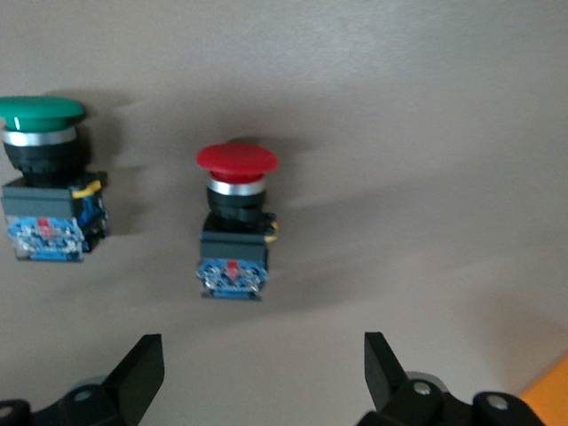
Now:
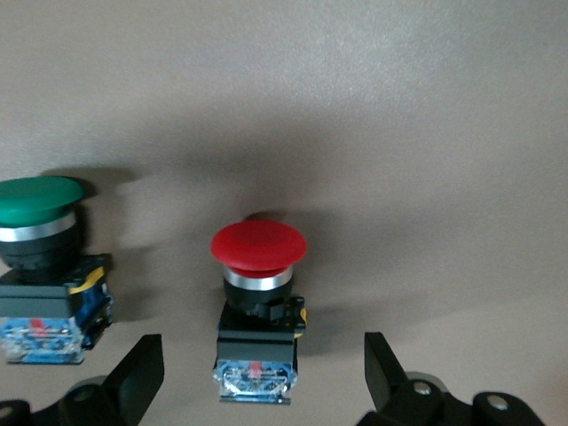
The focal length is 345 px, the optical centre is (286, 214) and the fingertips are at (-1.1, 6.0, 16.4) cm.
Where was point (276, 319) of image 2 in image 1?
[250, 223]
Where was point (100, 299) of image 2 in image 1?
[97, 211]
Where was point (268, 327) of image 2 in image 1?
[244, 230]
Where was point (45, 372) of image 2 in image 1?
[51, 269]
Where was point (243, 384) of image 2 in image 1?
[221, 282]
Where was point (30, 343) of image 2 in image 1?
[38, 241]
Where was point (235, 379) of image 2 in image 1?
[215, 277]
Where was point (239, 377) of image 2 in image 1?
[218, 275]
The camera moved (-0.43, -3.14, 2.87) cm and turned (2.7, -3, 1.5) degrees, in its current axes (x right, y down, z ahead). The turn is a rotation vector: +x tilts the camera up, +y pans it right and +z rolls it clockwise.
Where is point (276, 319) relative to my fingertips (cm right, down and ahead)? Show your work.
Match in image 1: (250, 223)
Lens distortion: small
Without the rotation = (250, 223) rotated by (-2.7, 3, -1.5) degrees = (269, 240)
Parallax in y = 240 − 319 = -79 px
Pixels from centre = 240 − 214 = 26 px
Depth = (focal length × move down − pixels from centre × move ahead) / parallax = (345 × (-3.14) − 26 × 2.87) / (-79) = (-1083.3 − 74.62) / (-79) = -1157.92 / (-79) = 14.7 cm
Right of the camera = (x − centre x) × depth / focal length = (276 − 286) × 14.7 / 345 = -0.4 cm
Down from the camera = (y − centre y) × depth / focal length = (319 − 214) × 14.7 / 345 = 4.5 cm
From the fingertips = (right, down, depth) − fingertips = (-0.4, 4.5, 14.7) − (-1.1, 6.0, 16.4) = (0.7, -1.5, -1.7) cm
Between the fingers? maybe
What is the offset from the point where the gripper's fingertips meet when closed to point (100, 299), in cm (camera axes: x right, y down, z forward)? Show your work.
Match in image 1: (97, 211)
Lens distortion: small
Without the rotation = (97, 211) rotated by (-2.7, 3, -1.5) degrees = (120, 232)
Parallax in y = 232 − 299 = -67 px
Pixels from centre = 232 − 214 = 18 px
Depth = (focal length × move down − pixels from centre × move ahead) / parallax = (345 × (-3.14) − 18 × 2.87) / (-67) = (-1083.3 − 51.66) / (-67) = -1134.96 / (-67) = 16.9 cm
Right of the camera = (x − centre x) × depth / focal length = (100 − 286) × 16.9 / 345 = -9.1 cm
Down from the camera = (y − centre y) × depth / focal length = (299 − 214) × 16.9 / 345 = 4.2 cm
From the fingertips = (right, down, depth) − fingertips = (-9.1, 4.2, 16.9) − (-1.1, 6.0, 16.4) = (-8.0, -1.8, 0.5) cm
Between the fingers? no
